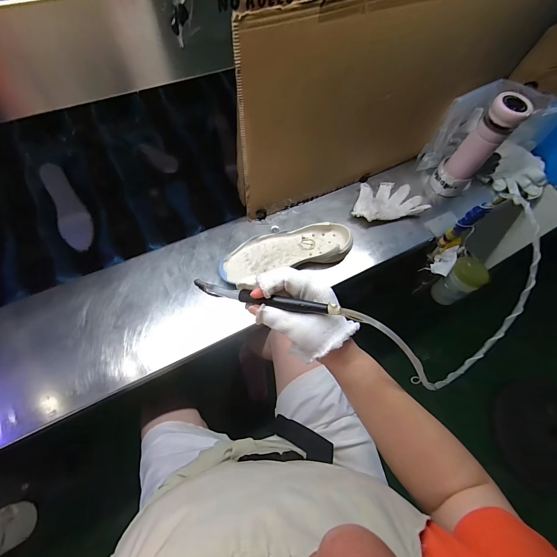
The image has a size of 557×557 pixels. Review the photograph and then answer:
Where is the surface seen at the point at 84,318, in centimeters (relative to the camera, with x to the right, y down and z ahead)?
(-36.0, 7.4, 56.3)

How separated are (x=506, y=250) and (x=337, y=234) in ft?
2.163

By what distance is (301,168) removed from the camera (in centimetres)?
67.0

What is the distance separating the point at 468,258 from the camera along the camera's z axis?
29.68 inches

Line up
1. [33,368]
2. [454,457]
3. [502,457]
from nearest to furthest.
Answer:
1. [454,457]
2. [33,368]
3. [502,457]

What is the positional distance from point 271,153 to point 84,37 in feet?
1.548

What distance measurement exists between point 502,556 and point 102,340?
0.590 meters

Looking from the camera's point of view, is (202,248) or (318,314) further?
(202,248)

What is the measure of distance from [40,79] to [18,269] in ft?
1.332

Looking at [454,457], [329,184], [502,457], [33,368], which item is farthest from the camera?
[502,457]

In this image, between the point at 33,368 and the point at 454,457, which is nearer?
the point at 454,457

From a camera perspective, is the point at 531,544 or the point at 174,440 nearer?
the point at 531,544

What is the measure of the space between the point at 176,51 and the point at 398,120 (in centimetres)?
54.3

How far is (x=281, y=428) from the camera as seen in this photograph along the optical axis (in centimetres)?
50.7

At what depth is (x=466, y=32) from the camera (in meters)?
0.511

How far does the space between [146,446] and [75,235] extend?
1.566 feet

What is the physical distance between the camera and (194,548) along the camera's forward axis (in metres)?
0.194

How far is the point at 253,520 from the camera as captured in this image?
0.209m

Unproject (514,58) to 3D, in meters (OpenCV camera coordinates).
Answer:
(0.508, -0.474, 0.652)

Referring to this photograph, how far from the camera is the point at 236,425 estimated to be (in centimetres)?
91.7

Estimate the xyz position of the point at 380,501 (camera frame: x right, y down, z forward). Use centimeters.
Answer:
(8.3, 18.2, 24.8)

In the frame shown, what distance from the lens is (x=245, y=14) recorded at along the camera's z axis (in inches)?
13.42

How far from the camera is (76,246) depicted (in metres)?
0.666
